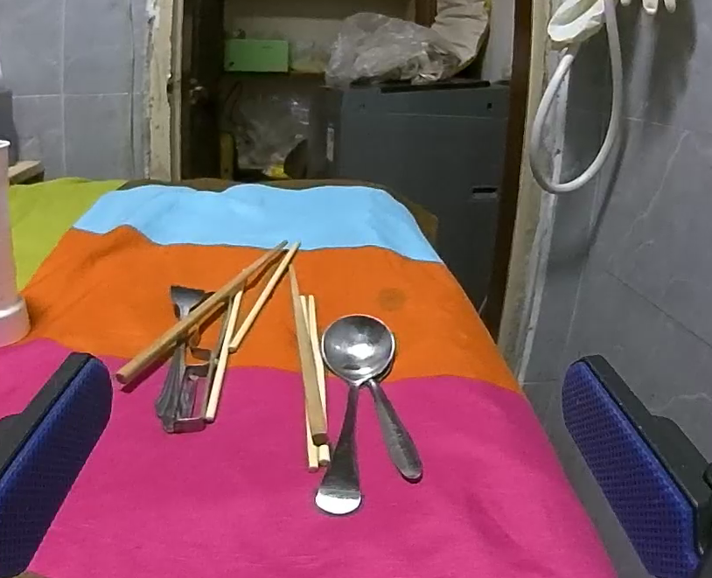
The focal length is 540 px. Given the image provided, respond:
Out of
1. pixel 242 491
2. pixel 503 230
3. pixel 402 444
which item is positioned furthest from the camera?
pixel 503 230

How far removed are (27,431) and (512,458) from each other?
0.215m

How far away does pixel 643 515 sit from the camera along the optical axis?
76 mm

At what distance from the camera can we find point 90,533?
6.93 inches

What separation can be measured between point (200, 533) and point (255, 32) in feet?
7.033

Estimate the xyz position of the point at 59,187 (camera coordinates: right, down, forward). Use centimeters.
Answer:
(-38.3, -12.0, 61.2)

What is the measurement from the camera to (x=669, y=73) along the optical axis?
2.354ft

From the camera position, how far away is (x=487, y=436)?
25.4 centimetres

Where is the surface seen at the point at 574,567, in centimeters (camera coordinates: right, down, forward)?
(8.5, 11.3, 18.0)

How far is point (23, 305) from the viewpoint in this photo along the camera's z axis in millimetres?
316

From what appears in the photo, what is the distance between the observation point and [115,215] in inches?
20.11

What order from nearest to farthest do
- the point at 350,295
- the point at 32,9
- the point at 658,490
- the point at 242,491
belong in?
1. the point at 658,490
2. the point at 242,491
3. the point at 350,295
4. the point at 32,9

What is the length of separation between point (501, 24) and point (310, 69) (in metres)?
0.815

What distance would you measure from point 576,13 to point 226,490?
881 mm

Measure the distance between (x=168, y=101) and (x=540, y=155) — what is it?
2.139ft

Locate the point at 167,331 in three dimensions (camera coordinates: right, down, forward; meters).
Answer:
(-0.115, 0.029, 0.318)

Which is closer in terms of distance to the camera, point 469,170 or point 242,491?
point 242,491

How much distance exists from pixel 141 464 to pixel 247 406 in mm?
67

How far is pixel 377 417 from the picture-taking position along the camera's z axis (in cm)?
27.0

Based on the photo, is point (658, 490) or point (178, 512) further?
point (178, 512)

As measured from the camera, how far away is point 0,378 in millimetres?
260

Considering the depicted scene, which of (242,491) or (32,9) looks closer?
(242,491)

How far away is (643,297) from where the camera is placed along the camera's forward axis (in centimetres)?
84.5
